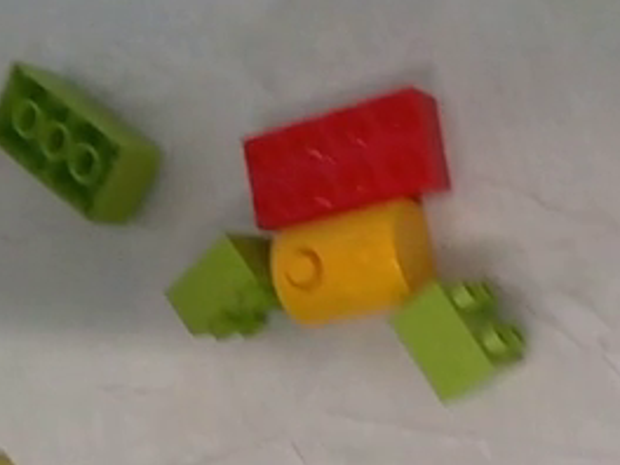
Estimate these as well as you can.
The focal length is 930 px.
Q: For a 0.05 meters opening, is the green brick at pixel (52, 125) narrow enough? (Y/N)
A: Y.
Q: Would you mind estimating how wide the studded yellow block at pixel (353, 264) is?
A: Roughly 0.030 meters.
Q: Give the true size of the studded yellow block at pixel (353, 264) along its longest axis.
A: Roughly 0.050 meters.
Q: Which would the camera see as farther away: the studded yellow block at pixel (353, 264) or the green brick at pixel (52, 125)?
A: The green brick.
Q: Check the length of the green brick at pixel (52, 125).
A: Roughly 0.069 meters.
